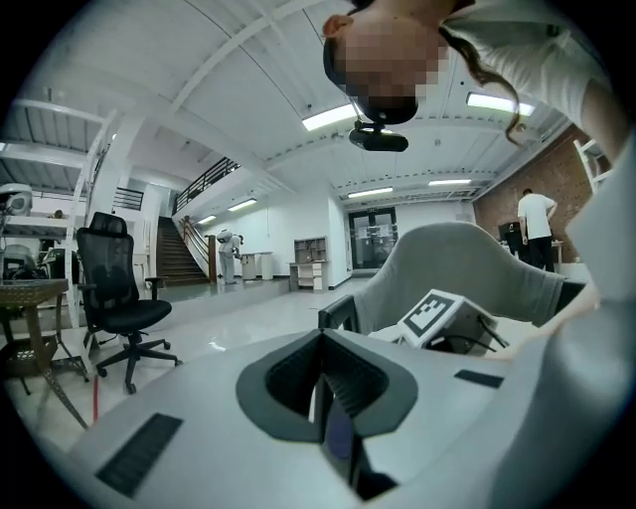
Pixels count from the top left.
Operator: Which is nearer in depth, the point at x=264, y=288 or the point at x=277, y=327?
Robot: point at x=277, y=327
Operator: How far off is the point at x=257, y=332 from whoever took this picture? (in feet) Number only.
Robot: 4.7
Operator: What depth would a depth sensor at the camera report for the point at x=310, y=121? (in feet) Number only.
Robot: 4.9
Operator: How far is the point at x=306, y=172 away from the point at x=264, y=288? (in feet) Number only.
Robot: 9.4
